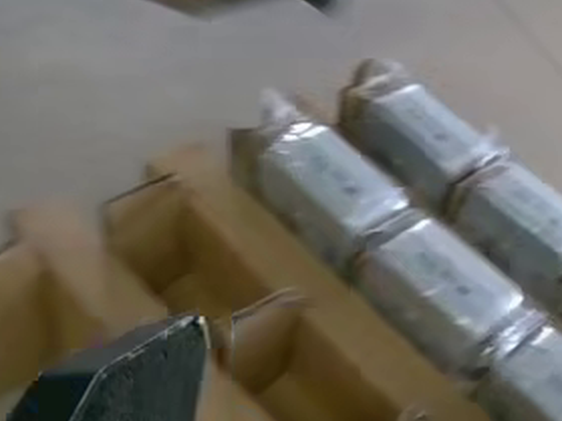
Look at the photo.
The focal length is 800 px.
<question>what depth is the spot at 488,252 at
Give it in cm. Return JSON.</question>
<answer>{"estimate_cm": 24.1}</answer>
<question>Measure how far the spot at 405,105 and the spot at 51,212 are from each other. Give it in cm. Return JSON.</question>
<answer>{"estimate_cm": 11.3}</answer>
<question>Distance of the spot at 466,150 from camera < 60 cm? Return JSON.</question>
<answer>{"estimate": true}</answer>
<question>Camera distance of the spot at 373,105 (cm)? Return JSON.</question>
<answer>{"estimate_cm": 26.2}</answer>
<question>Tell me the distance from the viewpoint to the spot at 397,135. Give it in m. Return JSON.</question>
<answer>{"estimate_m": 0.259}</answer>
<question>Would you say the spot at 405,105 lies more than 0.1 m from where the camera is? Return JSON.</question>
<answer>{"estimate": true}</answer>
